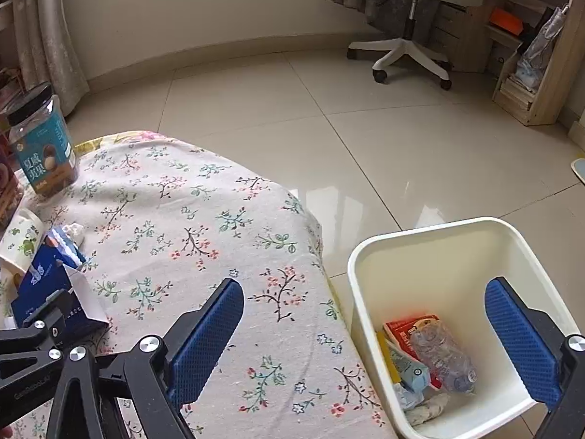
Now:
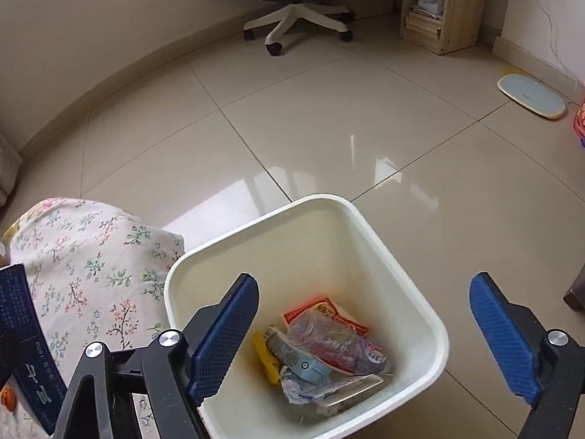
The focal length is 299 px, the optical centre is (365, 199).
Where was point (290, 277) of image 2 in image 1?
[432, 285]
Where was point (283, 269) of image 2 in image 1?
[434, 276]
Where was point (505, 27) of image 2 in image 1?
[584, 114]
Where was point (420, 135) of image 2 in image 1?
[508, 194]
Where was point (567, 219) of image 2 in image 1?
out of view
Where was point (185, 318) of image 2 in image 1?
[361, 300]
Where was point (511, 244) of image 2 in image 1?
[570, 305]
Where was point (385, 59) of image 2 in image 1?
[479, 117]
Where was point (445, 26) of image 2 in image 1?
[537, 100]
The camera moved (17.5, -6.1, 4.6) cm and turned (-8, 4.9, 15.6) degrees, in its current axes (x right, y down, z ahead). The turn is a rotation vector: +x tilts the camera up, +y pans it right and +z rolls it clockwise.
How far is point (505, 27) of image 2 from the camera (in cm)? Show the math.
In image 1: (584, 114)
Lens distortion: too large to triangulate
Depth by eye ≈ 108.4 cm
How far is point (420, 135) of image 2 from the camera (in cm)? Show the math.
In image 1: (508, 194)
Lens distortion: too large to triangulate
Depth by eye ≈ 80.4 cm
